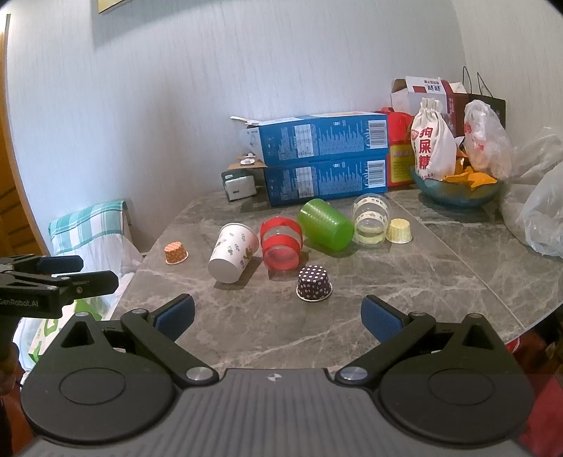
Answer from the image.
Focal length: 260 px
Query: how wide the green cup at pixel (325, 226) is? Tell me briefly.
Result: It measures about 6.6 cm.
Query: i need the depth for the white drawstring bag at pixel (435, 146)
Tell me briefly.
Result: 45.7 cm from the camera.
Query: What's the end-to-end length of the green cup at pixel (325, 226)? Tell me briefly.
Result: around 10.0 cm
Query: How wide should I open the fingers to get around the white patterned paper cup at pixel (237, 242)? Tell me briefly.
Result: Looks like 5.7 cm.
Query: The length of the white patterned paper cup at pixel (237, 242) is what? Tell me briefly.
Result: 10.0 cm, roughly.
